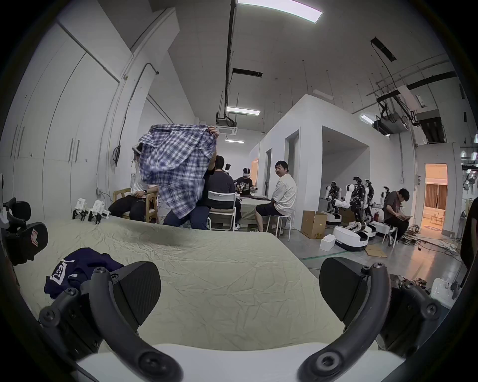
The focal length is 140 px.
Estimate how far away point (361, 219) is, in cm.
170.5
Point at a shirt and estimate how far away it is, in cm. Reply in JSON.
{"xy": [284, 194], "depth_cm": 201.3}
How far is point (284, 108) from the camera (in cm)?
679.6
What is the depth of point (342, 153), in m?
3.964
